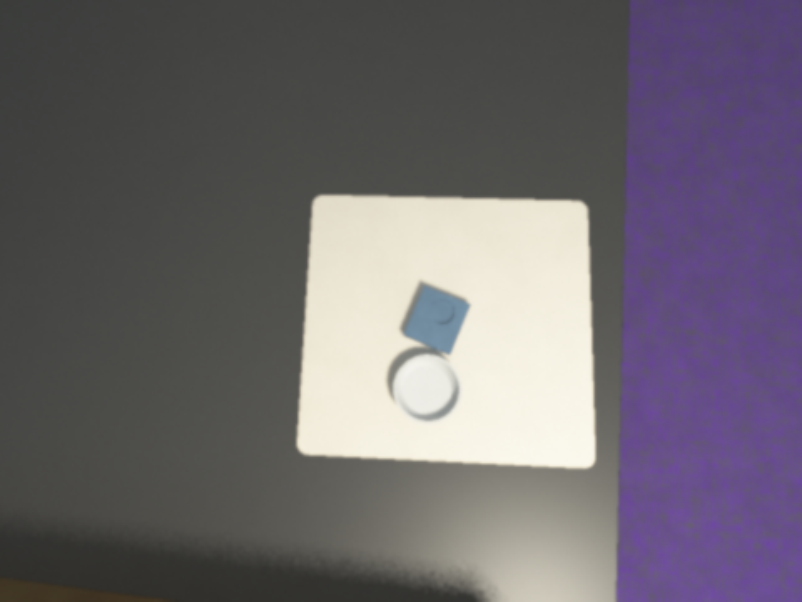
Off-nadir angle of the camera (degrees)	12
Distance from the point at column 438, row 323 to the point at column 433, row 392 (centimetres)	9.4
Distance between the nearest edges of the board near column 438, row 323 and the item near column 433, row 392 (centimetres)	1.2
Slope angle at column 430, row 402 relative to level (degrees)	0
